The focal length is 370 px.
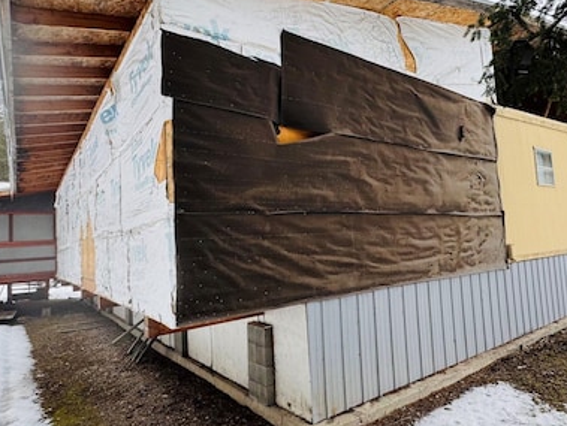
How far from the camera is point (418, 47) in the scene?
163 inches

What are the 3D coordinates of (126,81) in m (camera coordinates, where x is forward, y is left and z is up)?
(3.68, 1.39, 1.21)

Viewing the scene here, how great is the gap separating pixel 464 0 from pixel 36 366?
863cm

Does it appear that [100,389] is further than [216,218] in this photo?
Yes

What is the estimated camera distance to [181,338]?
6.35 metres

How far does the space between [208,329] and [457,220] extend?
3701 mm

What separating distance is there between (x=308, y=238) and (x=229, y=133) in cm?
104

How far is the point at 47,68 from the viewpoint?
4361 mm

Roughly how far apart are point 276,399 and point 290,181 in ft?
8.24

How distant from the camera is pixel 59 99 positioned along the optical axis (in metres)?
5.31

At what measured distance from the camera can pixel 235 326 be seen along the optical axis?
4.77m

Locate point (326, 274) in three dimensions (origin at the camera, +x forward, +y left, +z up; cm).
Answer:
(319, -40, -53)

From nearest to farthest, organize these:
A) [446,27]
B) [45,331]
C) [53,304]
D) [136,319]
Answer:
[446,27] < [136,319] < [45,331] < [53,304]

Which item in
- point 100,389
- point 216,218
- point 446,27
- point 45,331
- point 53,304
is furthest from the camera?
point 53,304

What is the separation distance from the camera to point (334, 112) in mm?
3298

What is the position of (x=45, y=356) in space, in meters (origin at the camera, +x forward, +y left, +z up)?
(7.80, 4.38, -2.72)

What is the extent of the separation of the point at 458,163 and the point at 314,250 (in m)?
2.44

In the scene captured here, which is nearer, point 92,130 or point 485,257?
point 485,257

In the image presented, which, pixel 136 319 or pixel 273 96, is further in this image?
pixel 136 319

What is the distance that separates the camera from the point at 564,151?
6.62 metres

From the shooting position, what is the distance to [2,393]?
5.96 m

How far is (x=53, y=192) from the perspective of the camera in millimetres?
12774

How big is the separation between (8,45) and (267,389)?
13.0 ft
